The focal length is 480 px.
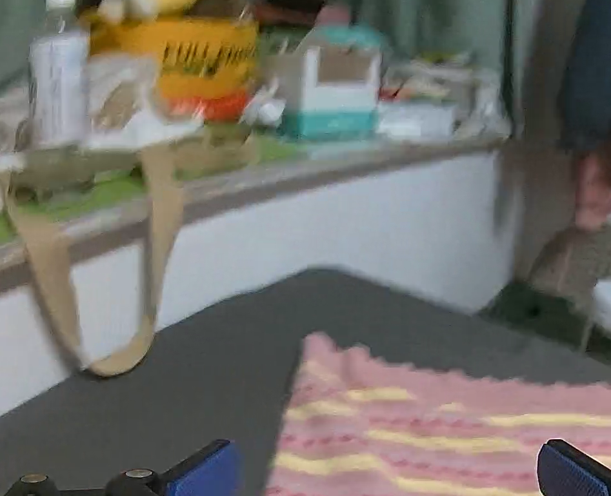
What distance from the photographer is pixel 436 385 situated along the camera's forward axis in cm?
37.9

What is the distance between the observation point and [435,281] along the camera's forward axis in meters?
1.040

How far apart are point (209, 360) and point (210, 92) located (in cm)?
56.4

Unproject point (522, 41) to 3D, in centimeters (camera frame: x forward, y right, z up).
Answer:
(100.3, 48.8, 51.7)

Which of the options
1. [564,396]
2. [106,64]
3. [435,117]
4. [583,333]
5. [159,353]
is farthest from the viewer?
[583,333]

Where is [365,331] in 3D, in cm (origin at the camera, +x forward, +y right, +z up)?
(47.0, 5.9, -8.2)

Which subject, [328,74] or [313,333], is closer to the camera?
[313,333]

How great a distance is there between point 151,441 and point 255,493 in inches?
3.63

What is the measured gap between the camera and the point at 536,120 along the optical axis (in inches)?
49.23

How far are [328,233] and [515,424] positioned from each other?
0.427 m

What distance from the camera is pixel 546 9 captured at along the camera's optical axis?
1150mm

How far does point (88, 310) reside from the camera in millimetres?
428

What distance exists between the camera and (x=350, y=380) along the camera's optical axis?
1.263 feet

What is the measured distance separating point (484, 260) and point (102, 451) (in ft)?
3.817

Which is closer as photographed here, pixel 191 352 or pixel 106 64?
pixel 191 352

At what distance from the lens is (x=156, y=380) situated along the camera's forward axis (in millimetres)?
388

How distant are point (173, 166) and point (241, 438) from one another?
0.277 metres

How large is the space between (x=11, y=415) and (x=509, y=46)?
1165mm

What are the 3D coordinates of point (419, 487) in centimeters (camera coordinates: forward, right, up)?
(27.7, 7.1, -15.3)

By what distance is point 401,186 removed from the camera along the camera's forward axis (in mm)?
832

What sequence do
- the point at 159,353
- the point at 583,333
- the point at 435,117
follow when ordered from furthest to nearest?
1. the point at 583,333
2. the point at 435,117
3. the point at 159,353

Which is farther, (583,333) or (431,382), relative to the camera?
(583,333)

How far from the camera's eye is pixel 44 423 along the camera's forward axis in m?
0.327
